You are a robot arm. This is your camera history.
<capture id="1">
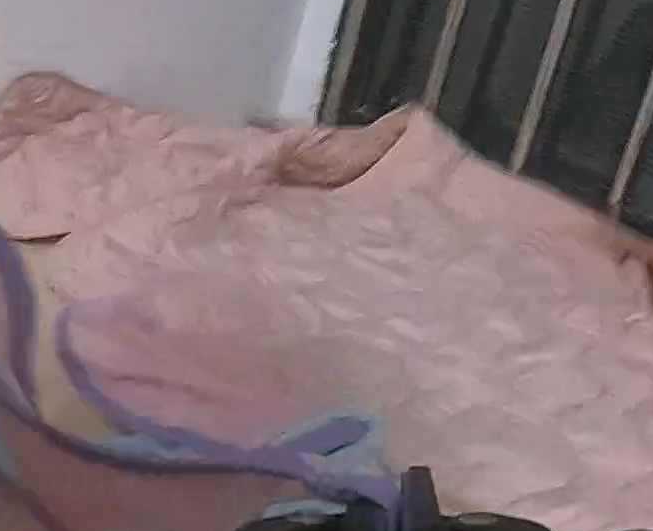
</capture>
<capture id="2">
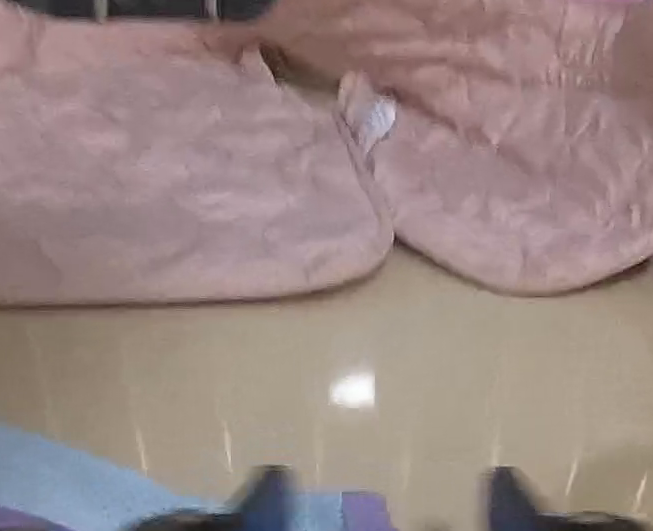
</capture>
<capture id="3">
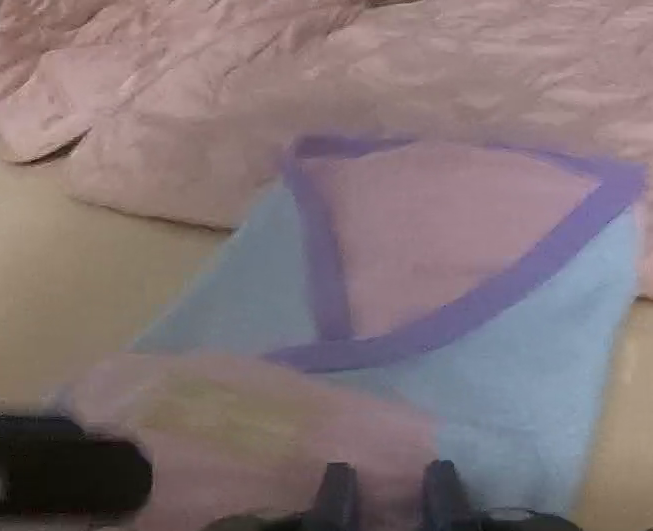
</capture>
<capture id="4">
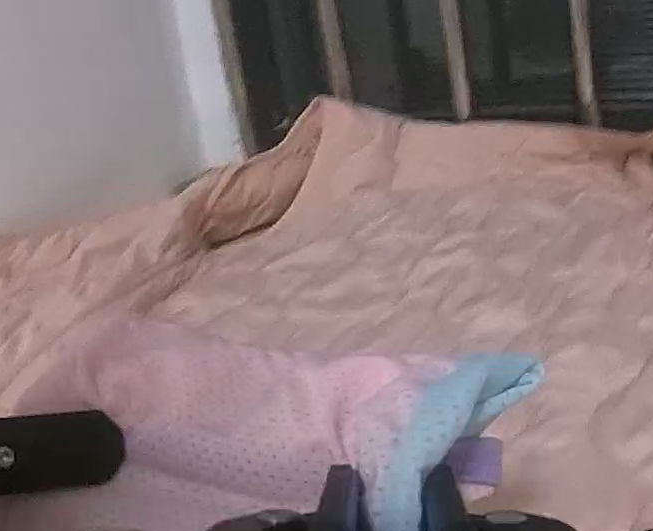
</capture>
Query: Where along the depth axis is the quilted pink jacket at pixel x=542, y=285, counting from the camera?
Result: 508mm.
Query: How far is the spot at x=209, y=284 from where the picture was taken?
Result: 610mm.
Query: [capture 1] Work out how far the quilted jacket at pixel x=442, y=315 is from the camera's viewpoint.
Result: 612mm.
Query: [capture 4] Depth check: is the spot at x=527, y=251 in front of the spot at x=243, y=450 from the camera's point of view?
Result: No.
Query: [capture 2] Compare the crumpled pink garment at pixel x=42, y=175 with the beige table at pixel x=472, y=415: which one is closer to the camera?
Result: The beige table.
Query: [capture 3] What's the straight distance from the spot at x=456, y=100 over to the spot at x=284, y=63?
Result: 139mm.
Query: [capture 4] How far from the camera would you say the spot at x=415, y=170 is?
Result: 742mm.
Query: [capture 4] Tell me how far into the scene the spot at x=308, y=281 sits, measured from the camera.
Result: 582mm.
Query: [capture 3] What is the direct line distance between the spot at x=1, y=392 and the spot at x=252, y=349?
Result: 97mm.
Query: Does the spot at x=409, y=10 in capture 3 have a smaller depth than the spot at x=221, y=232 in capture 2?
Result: No.
